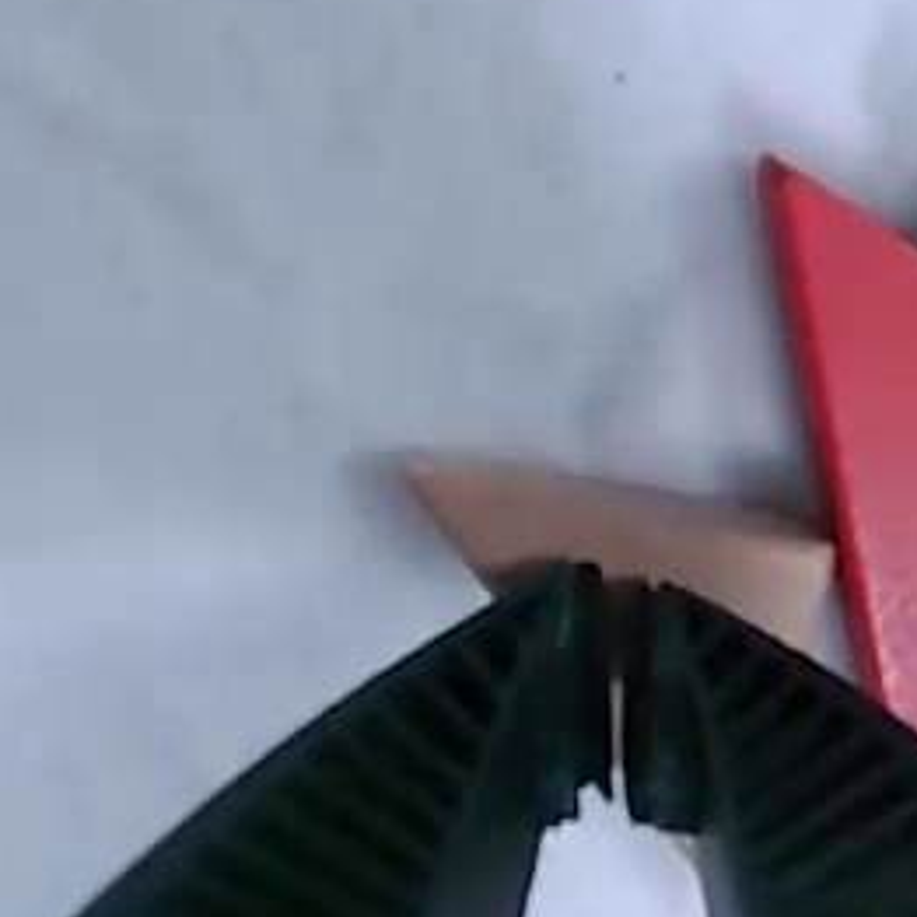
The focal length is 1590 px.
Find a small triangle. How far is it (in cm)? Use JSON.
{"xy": [621, 540], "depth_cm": 12.5}
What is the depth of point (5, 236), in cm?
12.1
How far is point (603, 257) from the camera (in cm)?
12.4
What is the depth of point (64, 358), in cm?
12.3
